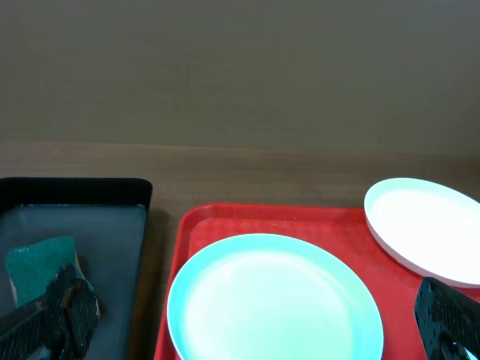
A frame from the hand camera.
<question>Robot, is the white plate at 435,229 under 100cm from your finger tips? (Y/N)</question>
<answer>Y</answer>
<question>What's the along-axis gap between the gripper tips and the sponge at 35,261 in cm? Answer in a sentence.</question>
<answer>I'd say 15.1cm.</answer>
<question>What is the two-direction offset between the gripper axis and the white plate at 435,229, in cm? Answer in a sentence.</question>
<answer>The gripper should go 24.3cm to the right and 17.8cm down.</answer>
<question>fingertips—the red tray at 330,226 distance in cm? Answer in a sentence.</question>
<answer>The red tray at 330,226 is 34.8cm away.</answer>
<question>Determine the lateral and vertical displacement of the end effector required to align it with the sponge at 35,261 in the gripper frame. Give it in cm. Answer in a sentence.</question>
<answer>The in-plane displacement from the gripper axis to the sponge at 35,261 amounts to 19.2cm to the left and 11.6cm down.</answer>
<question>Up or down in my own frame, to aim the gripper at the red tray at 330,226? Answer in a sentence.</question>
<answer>For pointing at the red tray at 330,226, the required vertical shift in the tool frame is down.</answer>
